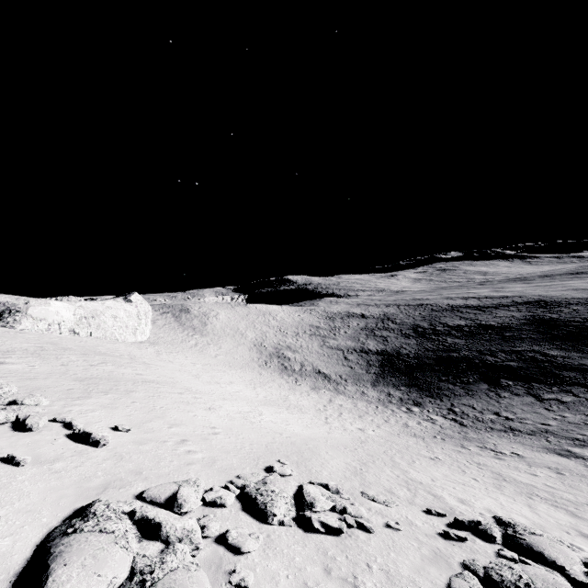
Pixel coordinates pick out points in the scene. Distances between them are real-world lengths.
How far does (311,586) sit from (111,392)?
1508 centimetres

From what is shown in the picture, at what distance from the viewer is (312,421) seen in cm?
2595

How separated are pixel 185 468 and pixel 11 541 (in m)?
5.29

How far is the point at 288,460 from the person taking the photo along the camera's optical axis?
14.2 m

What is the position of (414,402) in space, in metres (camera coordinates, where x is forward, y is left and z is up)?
(37.94, -15.59, -14.05)

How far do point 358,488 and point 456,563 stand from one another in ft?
16.1

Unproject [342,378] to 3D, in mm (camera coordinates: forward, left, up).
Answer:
(48938, -8029, -14146)

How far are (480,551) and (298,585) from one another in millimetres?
6166

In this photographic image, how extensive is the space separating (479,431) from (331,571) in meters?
26.5

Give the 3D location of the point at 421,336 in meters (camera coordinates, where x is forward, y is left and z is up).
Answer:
(62.69, -27.13, -9.11)

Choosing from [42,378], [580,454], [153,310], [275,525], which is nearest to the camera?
[275,525]

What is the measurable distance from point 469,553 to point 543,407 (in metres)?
29.3

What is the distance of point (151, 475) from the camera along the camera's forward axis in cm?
957

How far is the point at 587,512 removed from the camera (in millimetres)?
12422

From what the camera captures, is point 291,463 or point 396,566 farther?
point 291,463

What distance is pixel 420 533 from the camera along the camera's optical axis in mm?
9438

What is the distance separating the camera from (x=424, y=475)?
16.2 m

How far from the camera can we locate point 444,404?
117 feet

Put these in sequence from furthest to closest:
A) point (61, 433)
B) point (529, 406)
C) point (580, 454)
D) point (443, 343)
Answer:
point (443, 343) → point (529, 406) → point (580, 454) → point (61, 433)

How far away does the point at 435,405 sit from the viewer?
35875mm

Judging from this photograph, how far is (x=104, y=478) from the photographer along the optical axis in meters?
8.76

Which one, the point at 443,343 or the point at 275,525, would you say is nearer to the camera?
the point at 275,525

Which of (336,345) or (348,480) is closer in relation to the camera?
(348,480)
